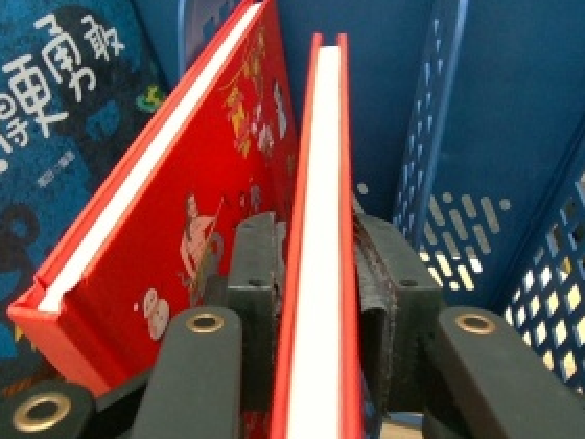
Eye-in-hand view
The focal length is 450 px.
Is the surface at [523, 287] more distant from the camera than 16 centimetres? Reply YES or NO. YES
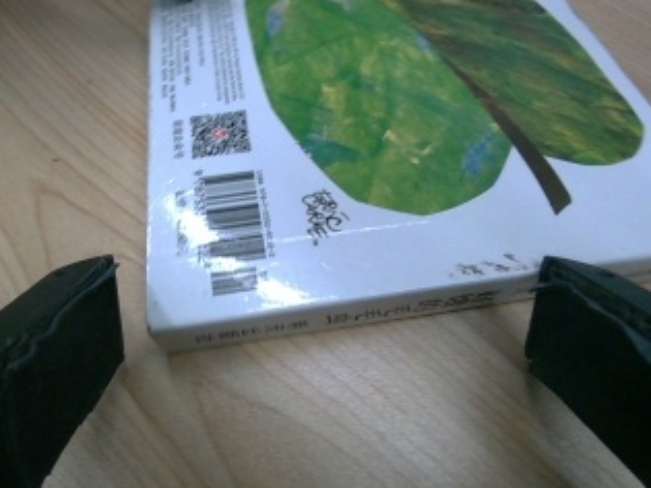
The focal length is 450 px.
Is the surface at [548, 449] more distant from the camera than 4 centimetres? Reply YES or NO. YES
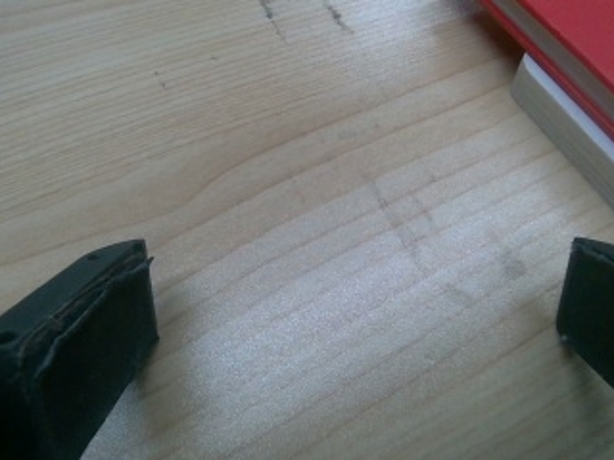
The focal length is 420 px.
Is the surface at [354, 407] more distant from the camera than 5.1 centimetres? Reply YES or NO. YES
